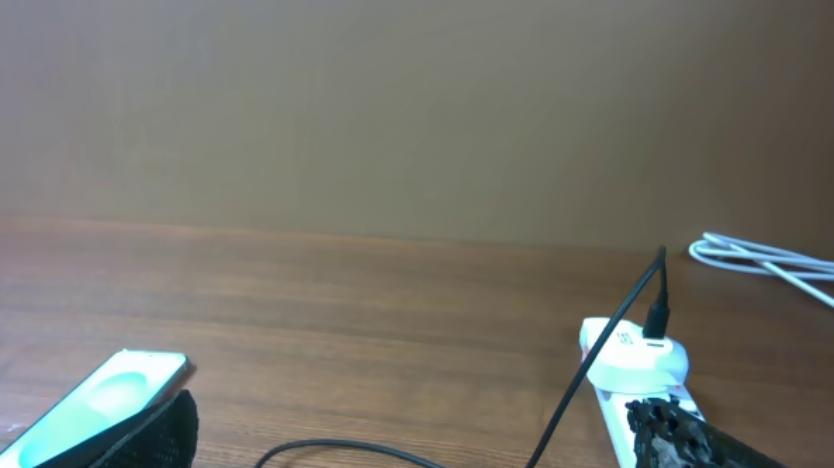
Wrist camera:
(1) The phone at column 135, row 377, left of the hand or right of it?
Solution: left
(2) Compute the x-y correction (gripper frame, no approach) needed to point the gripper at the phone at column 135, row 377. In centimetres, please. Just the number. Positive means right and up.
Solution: [-23, -17]
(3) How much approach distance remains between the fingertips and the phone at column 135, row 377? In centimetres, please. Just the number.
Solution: 21
